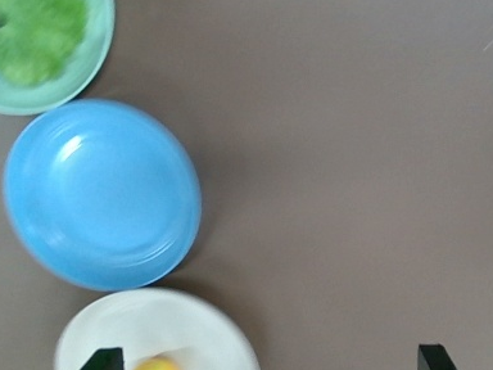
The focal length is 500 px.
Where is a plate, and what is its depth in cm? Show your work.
Position in the image: (100, 185)
Edge pixels: (4, 194), (199, 194)
Apparent span = 199 - 4 = 195 px
Actual span: about 19.1 cm
Distance = focal length * actual span / apparent span = 500 * 19.1 / 195 = 49.0 cm
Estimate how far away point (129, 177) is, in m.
0.497
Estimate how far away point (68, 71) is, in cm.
46.3
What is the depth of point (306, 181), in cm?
49.8
